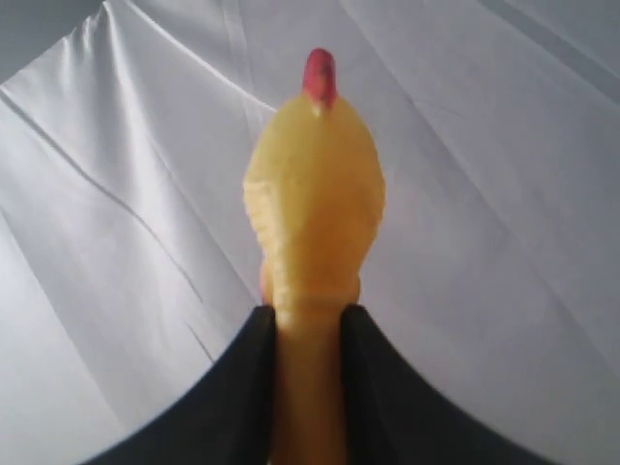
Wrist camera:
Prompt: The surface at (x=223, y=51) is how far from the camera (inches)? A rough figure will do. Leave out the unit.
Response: 24

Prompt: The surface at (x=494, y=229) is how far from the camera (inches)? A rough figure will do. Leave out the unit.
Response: 20

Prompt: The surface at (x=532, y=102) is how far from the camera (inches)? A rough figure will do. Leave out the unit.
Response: 20

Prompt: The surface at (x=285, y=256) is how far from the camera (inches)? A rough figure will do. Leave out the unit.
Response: 4

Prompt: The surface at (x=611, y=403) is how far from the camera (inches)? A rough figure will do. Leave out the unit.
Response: 19

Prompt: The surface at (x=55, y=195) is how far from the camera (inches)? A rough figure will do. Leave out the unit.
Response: 26

